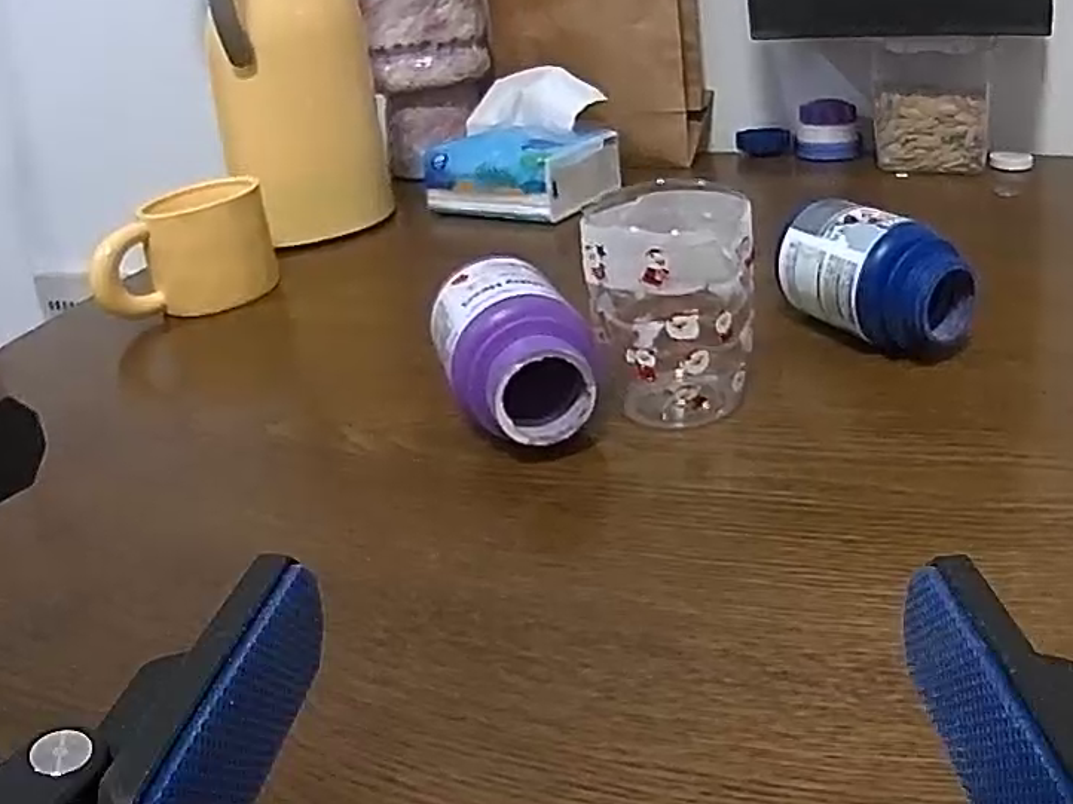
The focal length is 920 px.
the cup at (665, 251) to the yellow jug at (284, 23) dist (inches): 18.2
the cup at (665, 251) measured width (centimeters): 6.7
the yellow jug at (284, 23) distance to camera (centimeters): 65.9
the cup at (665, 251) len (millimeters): 109
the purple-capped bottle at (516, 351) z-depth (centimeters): 35.7
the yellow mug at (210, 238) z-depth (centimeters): 58.1
